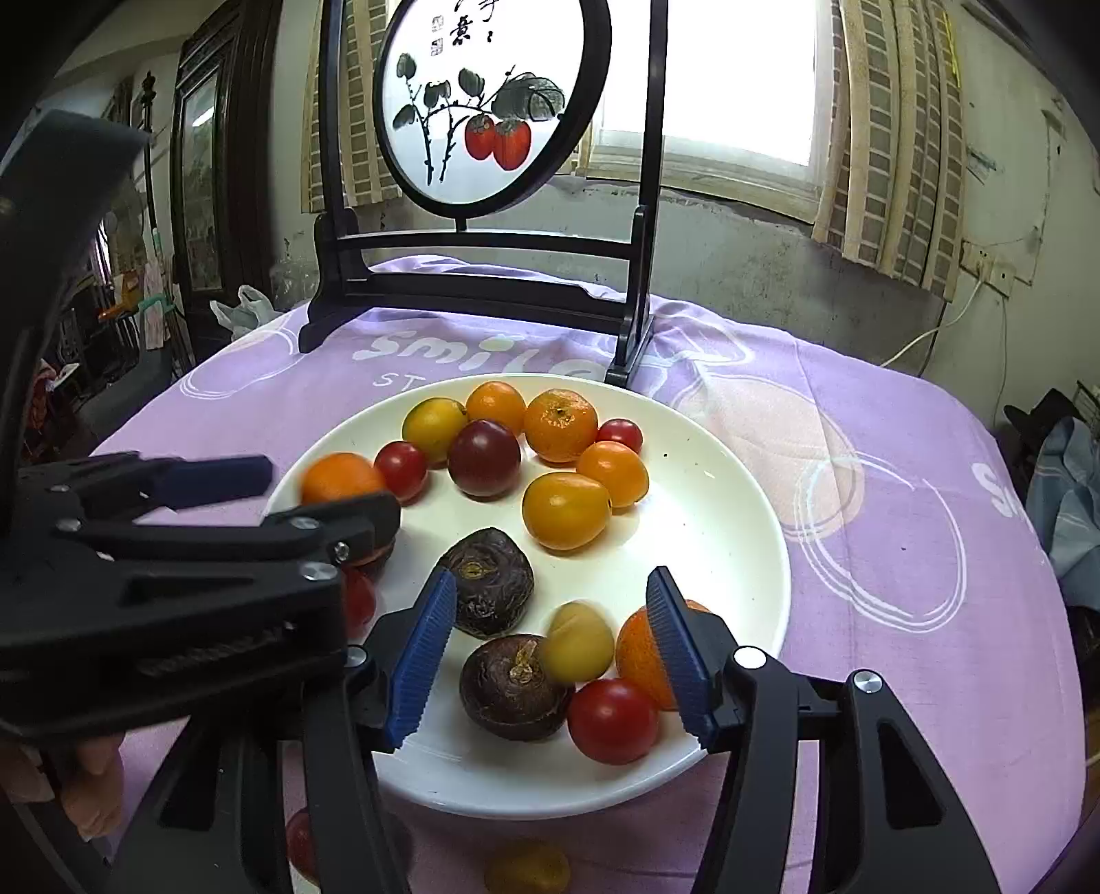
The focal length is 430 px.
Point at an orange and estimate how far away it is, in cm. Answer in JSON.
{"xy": [559, 420], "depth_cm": 23.6}
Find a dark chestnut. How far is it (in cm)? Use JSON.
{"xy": [506, 690], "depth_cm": 12.9}
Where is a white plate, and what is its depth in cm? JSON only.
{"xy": [708, 522], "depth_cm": 21.5}
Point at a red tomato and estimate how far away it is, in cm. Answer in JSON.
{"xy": [612, 718], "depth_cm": 11.4}
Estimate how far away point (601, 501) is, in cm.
19.2
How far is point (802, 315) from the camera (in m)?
0.800
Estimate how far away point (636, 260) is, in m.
0.299
